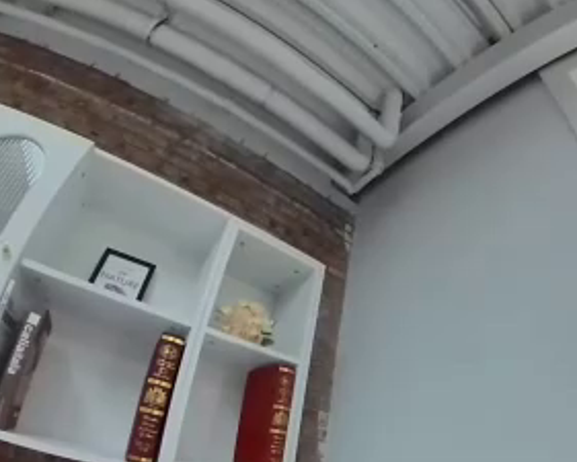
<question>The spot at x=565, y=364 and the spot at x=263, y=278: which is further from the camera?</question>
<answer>the spot at x=263, y=278</answer>
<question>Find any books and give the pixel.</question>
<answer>x=159, y=397</answer>
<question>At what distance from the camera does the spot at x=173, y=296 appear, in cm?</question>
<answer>91.1 centimeters</answer>
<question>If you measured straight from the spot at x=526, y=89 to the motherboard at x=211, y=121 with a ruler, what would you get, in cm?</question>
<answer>no motherboard in this image</answer>
